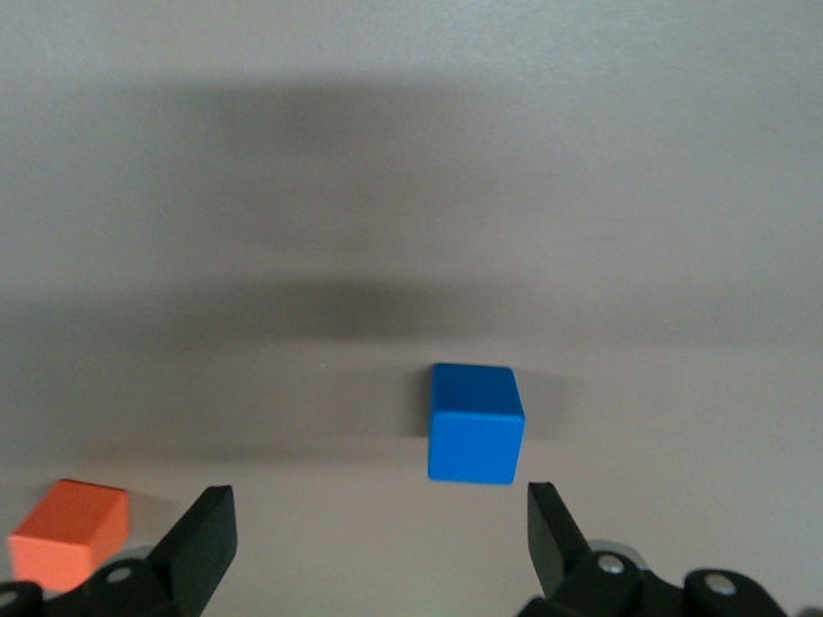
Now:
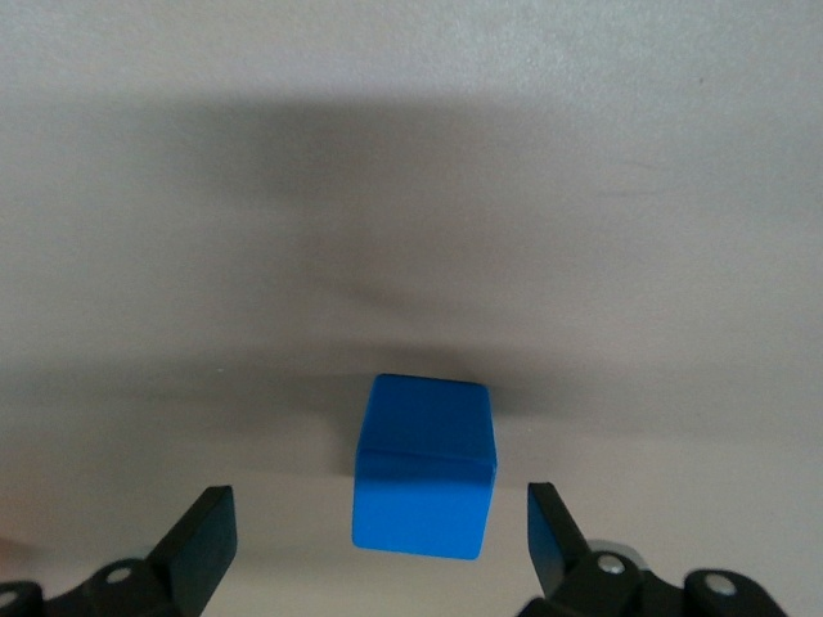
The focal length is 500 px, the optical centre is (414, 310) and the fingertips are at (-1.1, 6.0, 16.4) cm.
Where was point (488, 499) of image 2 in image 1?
[522, 439]
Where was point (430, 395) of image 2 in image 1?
[474, 376]
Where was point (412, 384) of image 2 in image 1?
[460, 369]
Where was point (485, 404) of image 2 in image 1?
[512, 380]
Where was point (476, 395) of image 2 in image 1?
[506, 375]
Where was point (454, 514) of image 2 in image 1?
[498, 451]
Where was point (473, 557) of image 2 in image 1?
[509, 481]
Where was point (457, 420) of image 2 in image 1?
[496, 391]
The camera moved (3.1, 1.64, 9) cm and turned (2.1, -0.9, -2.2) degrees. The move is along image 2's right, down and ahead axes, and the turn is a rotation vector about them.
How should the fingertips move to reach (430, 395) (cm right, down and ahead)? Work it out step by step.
Same point in image 1: (474, 376)
Lens distortion: small
Without the rotation = (474, 376) rotated by (-2.1, 0.9, 2.2) degrees = (479, 397)
Shift in x = 479 - 430 = 49 px
Pixels from centre = 479 - 414 = 65 px
Depth = (focal length * move right - pixels from centre * move ahead) / shift = (500 * 3.1 - 65 * 9) / 49 = (1550 - 585) / 49 = 965 / 49 = 19.7 cm
Right of the camera = (x - centre x) * depth / focal length = (430 - 414) * 19.7 / 500 = 0.6 cm
Down from the camera = (y - centre y) * depth / focal length = (395 - 310) * 19.7 / 500 = 3.3 cm
Offset = (right, down, depth) - fingertips = (0.6, 3.3, 19.7) - (-1.1, 6.0, 16.4) = (1.7, -2.7, 3.3) cm
Between the fingers? no
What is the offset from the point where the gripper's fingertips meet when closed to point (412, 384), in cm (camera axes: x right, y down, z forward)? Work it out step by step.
Same point in image 1: (460, 369)
Lens distortion: small
Without the rotation = (460, 369) rotated by (-2.1, 0.9, 2.2) degrees = (466, 390)
Shift in x = 466 - 412 = 54 px
Pixels from centre = 466 - 414 = 52 px
Depth = (focal length * move right - pixels from centre * move ahead) / shift = (500 * 3.1 - 52 * 9) / 54 = (1550 - 468) / 54 = 1082 / 54 = 20.0 cm
Right of the camera = (x - centre x) * depth / focal length = (412 - 414) * 20.0 / 500 = -0.1 cm
Down from the camera = (y - centre y) * depth / focal length = (384 - 310) * 20.0 / 500 = 3.0 cm
Offset = (right, down, depth) - fingertips = (-0.1, 3.0, 20.0) - (-1.1, 6.0, 16.4) = (1.0, -3.0, 3.6) cm
Between the fingers? no
